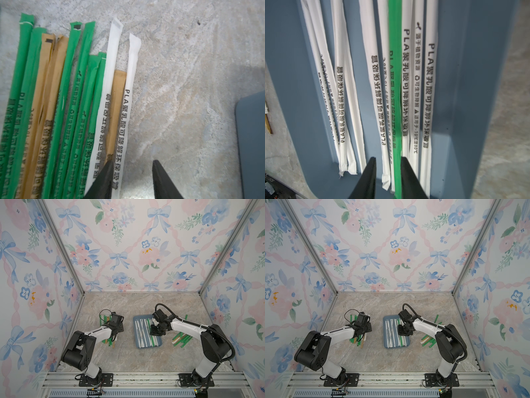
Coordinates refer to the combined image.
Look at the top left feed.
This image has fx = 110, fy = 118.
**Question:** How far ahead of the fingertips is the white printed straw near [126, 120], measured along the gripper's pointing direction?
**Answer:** around 33 millimeters

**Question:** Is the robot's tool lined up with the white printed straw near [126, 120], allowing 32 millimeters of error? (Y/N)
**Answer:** Y

